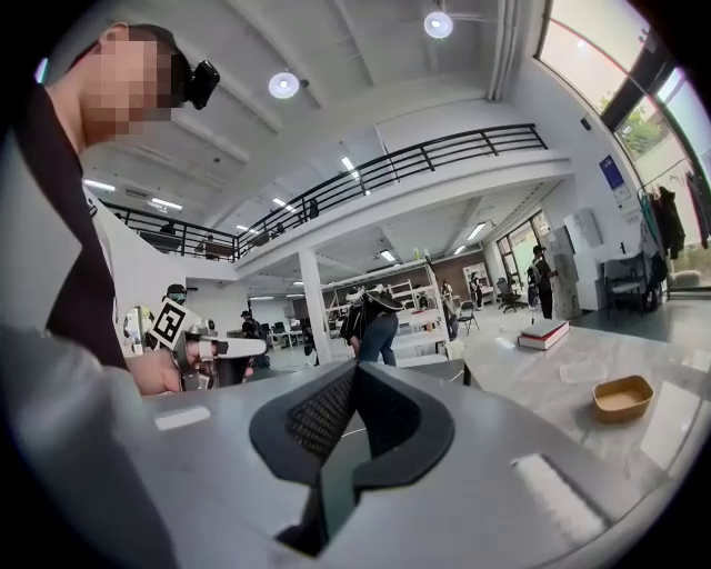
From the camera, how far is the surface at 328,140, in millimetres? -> Roughly 3913 millimetres.
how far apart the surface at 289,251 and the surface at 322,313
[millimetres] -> Roughly 1435 millimetres in a straight line.
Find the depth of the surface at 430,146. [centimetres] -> Looks like 255.1 centimetres.
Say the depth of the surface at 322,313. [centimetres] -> Close to 296.5 centimetres.
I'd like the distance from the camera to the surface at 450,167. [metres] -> Roughly 2.171 metres.
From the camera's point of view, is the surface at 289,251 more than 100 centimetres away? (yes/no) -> Yes
